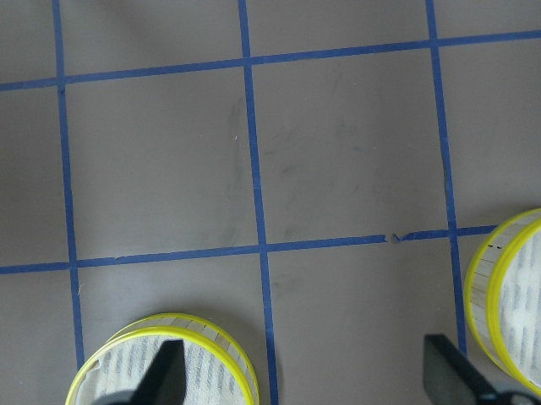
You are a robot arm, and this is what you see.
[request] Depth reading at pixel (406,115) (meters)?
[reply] 0.49
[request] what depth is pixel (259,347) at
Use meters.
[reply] 0.50
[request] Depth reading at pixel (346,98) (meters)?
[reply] 0.50
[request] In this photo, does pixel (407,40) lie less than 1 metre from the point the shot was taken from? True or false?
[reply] True.
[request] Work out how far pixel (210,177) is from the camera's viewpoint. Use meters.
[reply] 0.50
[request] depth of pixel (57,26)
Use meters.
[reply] 0.51
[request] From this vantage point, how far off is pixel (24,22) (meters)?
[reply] 0.51
